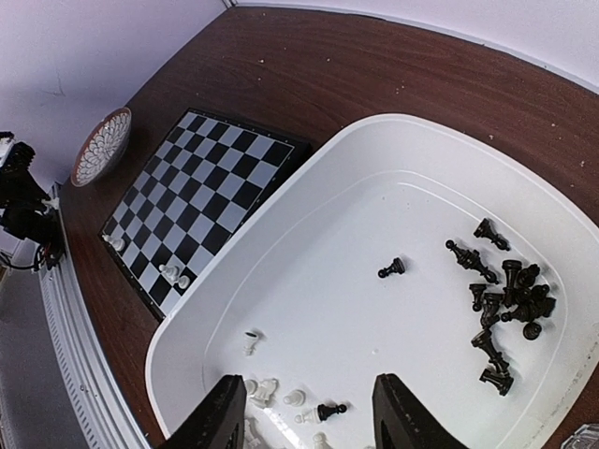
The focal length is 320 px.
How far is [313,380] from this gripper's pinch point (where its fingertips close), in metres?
0.196

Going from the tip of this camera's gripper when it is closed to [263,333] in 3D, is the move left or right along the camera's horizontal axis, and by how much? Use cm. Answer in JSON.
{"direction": "left", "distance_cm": 4.2}

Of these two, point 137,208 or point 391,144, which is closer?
point 391,144

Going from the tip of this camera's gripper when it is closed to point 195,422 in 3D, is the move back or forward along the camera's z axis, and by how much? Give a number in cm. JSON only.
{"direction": "back", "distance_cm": 2.8}

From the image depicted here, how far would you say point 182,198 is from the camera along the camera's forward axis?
41.4cm

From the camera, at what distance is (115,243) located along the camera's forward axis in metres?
0.429

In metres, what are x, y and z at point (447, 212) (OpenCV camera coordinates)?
(0.138, -0.009, 0.285)

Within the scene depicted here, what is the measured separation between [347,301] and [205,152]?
293 mm

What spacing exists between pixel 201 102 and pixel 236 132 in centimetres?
16.9

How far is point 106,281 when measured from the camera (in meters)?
0.437

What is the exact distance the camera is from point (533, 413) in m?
0.151

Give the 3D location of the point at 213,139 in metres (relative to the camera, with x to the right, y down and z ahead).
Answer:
(-0.132, -0.121, 0.443)

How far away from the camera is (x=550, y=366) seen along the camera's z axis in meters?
0.173

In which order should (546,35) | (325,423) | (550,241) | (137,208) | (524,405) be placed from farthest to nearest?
1. (137,208)
2. (546,35)
3. (325,423)
4. (550,241)
5. (524,405)

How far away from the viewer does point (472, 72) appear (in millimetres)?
349

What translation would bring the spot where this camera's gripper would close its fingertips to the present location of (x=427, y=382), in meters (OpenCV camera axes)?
(0.102, 0.080, 0.138)

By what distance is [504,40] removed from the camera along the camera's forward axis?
13.96 inches

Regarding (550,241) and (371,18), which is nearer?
(550,241)

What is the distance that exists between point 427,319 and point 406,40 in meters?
0.402

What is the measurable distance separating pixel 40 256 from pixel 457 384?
2.731 ft

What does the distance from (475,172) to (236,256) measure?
0.220 metres

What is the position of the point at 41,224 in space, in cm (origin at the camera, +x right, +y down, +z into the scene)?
(-58.3, 0.6, 53.8)

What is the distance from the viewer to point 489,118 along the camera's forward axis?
1.025 ft

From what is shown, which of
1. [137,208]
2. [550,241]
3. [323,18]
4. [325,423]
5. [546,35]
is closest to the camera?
[550,241]

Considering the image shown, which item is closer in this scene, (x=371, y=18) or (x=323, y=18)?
(x=371, y=18)

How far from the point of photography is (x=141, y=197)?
456 mm

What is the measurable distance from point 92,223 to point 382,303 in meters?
0.548
